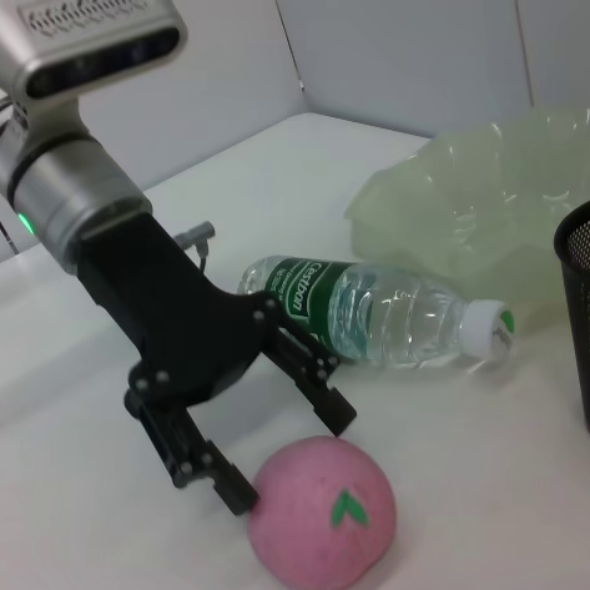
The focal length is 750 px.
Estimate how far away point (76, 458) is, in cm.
50.0
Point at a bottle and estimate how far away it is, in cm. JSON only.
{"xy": [387, 317], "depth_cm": 43.9}
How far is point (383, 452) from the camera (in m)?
0.408
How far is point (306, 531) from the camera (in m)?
0.322
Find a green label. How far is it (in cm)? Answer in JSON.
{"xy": [301, 281], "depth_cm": 47.4}
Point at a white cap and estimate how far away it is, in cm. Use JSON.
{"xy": [487, 327], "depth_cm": 40.2}
